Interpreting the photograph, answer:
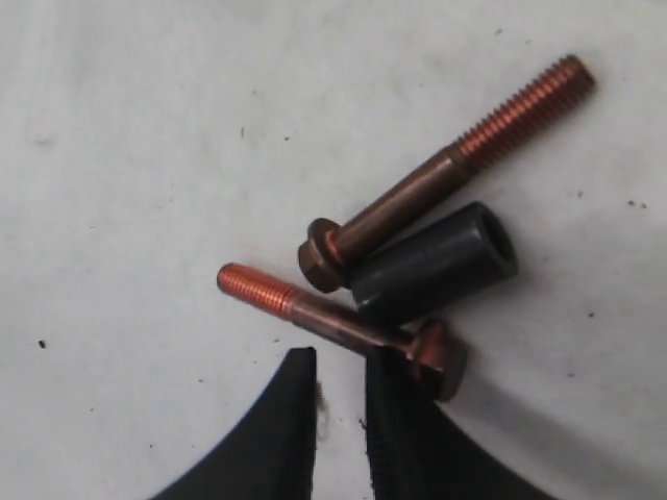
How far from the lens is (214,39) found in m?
0.143

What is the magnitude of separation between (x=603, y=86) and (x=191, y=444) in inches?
6.26

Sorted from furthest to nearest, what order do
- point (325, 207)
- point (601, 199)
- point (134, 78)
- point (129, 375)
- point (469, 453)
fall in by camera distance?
1. point (129, 375)
2. point (134, 78)
3. point (325, 207)
4. point (601, 199)
5. point (469, 453)

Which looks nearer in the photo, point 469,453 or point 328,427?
point 469,453

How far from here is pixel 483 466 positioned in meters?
0.072

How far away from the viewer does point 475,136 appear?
10.2cm

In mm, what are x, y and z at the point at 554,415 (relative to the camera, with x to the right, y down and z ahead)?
(46, 40, 111)

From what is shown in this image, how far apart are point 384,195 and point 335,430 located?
70 mm

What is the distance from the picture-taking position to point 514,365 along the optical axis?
0.114 m

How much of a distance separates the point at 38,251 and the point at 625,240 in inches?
7.88

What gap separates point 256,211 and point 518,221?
0.234 feet

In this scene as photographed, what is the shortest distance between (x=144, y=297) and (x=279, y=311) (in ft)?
0.220

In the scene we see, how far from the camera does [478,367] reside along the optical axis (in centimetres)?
11.9

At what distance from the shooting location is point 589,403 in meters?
0.107

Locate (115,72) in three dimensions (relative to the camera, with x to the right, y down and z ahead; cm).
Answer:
(-7.3, -5.1, 16.7)

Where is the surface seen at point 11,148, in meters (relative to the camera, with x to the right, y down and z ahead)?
(-0.128, -0.031, 0.200)

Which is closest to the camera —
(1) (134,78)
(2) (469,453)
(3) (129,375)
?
(2) (469,453)

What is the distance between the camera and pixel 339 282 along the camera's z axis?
0.116 meters

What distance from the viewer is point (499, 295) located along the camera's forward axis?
0.371ft

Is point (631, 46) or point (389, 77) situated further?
point (389, 77)

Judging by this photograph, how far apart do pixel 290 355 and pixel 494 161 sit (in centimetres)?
5.9

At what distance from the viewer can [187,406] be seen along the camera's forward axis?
0.560 ft
